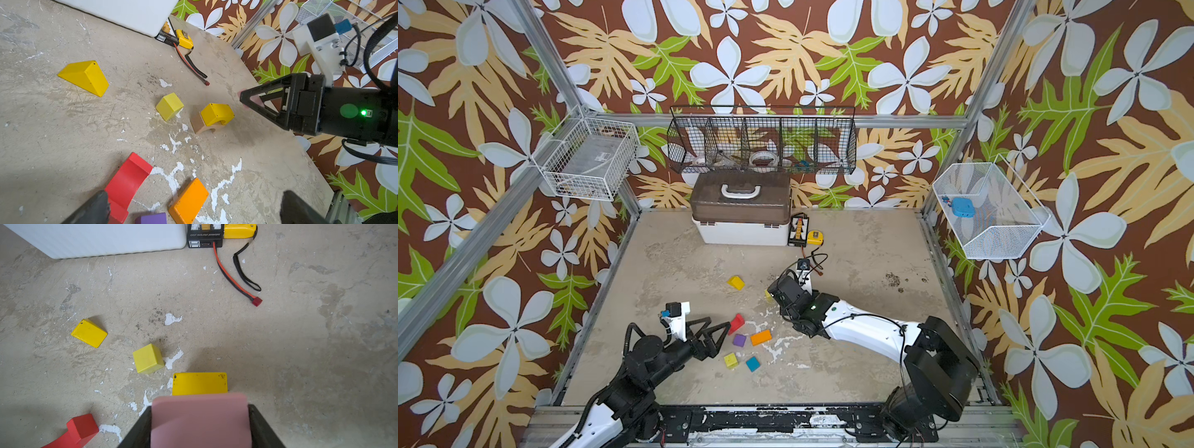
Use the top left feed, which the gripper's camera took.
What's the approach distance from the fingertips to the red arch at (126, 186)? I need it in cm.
7.3

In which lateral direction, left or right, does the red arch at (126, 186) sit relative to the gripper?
left

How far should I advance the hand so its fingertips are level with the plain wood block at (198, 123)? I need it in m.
0.213

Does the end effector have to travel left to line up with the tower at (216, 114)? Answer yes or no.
no

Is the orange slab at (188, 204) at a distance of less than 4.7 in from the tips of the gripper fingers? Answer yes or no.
no

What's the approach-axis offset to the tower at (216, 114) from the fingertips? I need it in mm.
200

